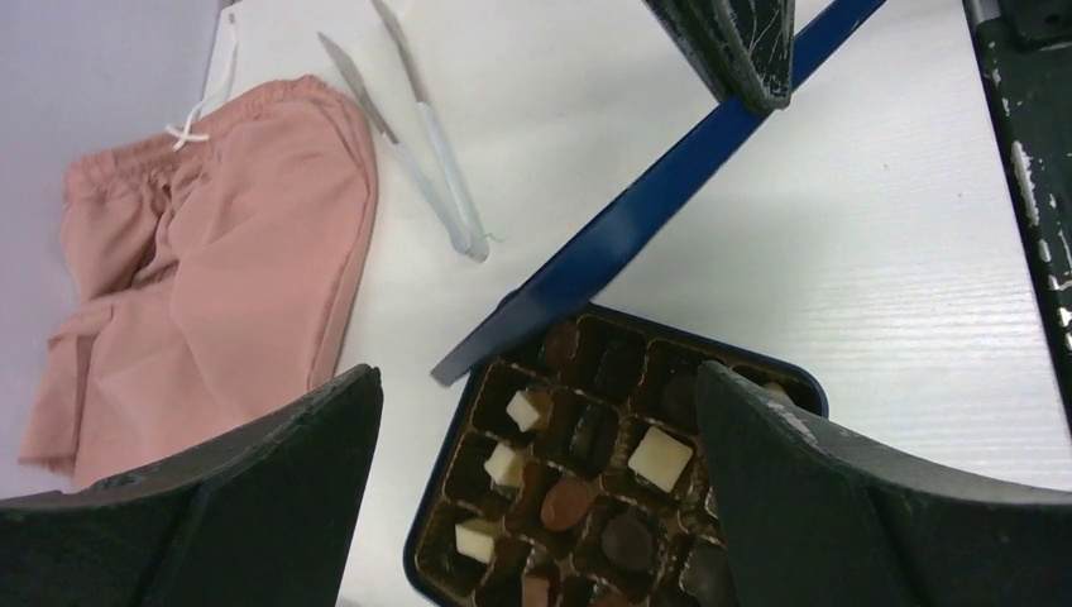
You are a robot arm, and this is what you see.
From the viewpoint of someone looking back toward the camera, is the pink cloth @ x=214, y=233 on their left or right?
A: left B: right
B
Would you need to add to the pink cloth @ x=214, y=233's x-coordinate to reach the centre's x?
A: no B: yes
B
